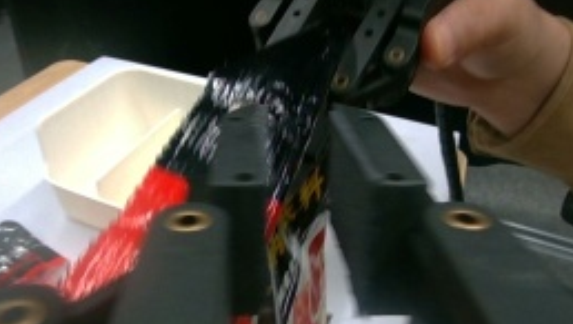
**Is the surface at 169,302 at a shallower depth than the surface at 438,81?**
Yes.

**The surface at 332,287 is how far from the camera? I need it in inches.**
15.0

**Could you check which is nearer to the camera, the surface at 394,238 or the surface at 529,83?**
surface at 394,238

**Camera-to-surface at 483,234 range? I need it in inches.**
2.9

